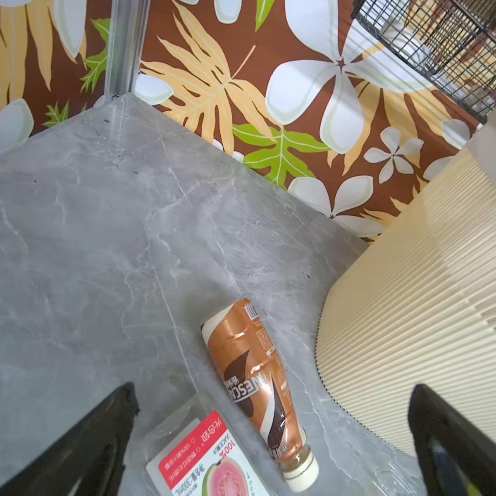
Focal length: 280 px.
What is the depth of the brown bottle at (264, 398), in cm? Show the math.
True span ≈ 4.8 cm
Opposite edges: (241, 410), (289, 386)
Span in the image = sqrt((289 - 241)^2 + (410 - 386)^2) = 54 px
Depth = focal length * true span / span in the image = 280 * 4.8 / 54 = 24.9 cm
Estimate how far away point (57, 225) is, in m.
0.293
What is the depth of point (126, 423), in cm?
9.0
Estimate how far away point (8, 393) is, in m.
0.203
